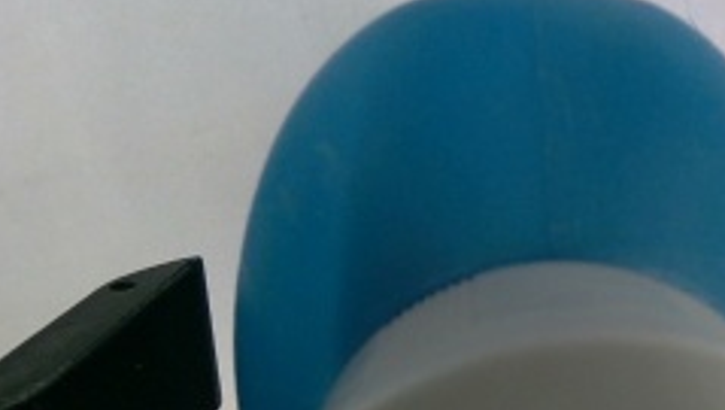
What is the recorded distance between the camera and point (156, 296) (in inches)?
3.43

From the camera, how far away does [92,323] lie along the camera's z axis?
81 millimetres

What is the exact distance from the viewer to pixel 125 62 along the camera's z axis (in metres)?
0.223

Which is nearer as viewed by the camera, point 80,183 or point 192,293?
point 192,293

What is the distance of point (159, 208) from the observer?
229 millimetres

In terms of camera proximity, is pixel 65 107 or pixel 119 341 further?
pixel 65 107

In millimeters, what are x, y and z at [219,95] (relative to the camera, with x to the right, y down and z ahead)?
(-43, -34, 220)

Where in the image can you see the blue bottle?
(535, 229)

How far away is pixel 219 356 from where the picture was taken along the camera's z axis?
23.2 centimetres

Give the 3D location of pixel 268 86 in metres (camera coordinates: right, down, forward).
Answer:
(-0.028, -0.037, 0.217)

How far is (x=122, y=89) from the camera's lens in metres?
0.224

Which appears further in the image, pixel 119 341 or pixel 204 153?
pixel 204 153

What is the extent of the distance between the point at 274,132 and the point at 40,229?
85mm

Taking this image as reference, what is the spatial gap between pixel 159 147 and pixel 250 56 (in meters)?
0.042

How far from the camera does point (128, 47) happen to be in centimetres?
22.2

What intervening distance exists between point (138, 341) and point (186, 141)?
0.487 ft

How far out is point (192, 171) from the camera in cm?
22.5

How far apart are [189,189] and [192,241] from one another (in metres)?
0.017
